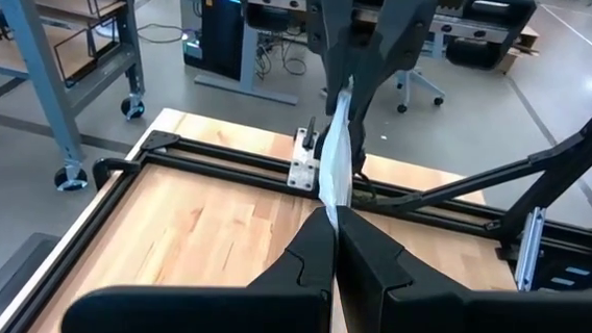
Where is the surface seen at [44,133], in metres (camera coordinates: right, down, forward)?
(-1.286, -0.168, 1.713)

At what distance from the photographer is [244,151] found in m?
0.715

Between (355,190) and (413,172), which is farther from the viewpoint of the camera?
(413,172)

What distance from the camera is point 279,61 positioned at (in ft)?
8.758

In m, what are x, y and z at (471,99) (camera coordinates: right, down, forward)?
(1.464, -0.560, 2.781)

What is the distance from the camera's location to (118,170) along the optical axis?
2.027 feet

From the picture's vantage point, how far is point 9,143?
1635 mm

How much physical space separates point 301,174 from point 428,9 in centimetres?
50.8

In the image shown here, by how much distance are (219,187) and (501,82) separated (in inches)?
132.29

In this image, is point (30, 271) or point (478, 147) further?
point (478, 147)

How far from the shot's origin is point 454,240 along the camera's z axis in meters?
0.655

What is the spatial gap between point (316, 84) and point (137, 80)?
4.102 feet

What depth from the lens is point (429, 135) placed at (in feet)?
7.529

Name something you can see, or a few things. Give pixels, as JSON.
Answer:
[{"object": "clear bag", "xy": [333, 211]}]

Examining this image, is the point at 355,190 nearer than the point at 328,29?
No

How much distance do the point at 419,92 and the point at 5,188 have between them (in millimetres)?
2680

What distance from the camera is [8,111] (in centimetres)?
178.6

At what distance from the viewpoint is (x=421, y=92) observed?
8.937 feet
